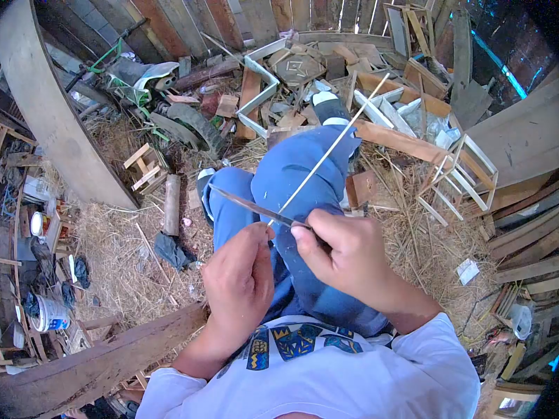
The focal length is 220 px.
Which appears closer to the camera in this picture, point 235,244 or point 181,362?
point 235,244

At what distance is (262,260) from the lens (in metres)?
0.21

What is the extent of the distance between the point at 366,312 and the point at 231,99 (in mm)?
1166

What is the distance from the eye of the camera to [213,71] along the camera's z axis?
1101 mm

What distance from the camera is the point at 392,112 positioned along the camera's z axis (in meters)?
0.83

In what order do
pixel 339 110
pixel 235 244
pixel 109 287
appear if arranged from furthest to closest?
1. pixel 109 287
2. pixel 339 110
3. pixel 235 244

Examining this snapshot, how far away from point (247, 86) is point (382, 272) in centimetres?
114.0

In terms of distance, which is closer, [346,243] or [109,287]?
[346,243]

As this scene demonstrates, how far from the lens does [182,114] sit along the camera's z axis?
0.79m

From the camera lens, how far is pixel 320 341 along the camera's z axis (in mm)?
269

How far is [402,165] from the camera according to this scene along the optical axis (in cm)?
87.3

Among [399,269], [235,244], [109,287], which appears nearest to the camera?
[235,244]

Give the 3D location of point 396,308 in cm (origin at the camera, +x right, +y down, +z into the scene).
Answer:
(16.7, 13.8, 24.6)

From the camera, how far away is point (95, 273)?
38.14 inches

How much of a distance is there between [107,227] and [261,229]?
1262mm

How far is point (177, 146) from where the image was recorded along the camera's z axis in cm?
112.9

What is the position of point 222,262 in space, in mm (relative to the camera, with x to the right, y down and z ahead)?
(-53, 50, 194)

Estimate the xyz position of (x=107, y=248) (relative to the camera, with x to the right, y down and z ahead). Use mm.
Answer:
(-1044, 234, 979)

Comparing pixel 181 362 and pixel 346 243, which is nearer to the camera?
pixel 346 243

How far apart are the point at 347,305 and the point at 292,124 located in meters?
0.89

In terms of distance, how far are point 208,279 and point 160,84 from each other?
80.3cm

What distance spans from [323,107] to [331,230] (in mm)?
630

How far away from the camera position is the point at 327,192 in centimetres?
32.0
